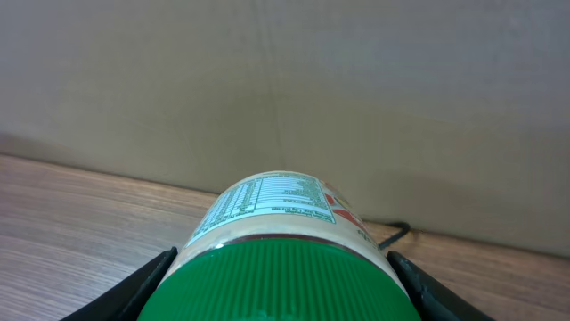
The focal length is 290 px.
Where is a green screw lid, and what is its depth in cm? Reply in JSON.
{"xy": [268, 279], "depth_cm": 5.5}
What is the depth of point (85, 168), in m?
0.388
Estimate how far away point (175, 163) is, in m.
0.310
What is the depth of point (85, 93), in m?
0.267
